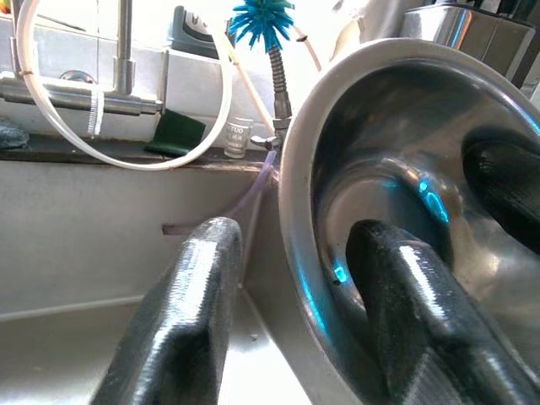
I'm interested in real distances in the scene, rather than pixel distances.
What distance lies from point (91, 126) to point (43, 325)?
283 mm

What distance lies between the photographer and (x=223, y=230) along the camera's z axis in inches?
3.47

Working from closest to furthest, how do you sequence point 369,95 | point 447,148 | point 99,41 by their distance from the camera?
1. point 369,95
2. point 447,148
3. point 99,41

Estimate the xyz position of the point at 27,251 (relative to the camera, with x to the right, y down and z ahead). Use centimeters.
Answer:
(-30.8, 6.0, 41.8)

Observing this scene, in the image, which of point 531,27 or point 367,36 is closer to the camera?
point 531,27

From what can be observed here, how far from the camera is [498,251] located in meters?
0.14

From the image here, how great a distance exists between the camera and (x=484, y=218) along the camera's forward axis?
0.14 metres

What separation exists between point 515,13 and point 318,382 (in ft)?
1.56

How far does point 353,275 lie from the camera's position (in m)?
0.10

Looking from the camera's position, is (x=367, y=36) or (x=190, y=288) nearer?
(x=190, y=288)

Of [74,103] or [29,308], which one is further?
[29,308]

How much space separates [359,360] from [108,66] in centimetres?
45.1

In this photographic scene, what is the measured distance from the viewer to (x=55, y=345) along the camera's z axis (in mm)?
428

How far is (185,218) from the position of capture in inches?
19.47

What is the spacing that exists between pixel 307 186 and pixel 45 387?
17.90 inches

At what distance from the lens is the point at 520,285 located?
129 mm

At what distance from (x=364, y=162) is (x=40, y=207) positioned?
41.5 cm

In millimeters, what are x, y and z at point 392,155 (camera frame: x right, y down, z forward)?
(51, -20, 142)

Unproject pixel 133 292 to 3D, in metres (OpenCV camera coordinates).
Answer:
(-0.212, 0.136, 0.510)

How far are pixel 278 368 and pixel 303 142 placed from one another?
450mm

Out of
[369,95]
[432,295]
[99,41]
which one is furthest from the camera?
[99,41]

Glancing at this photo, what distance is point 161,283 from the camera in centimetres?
6.4

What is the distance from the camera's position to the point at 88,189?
1.372ft
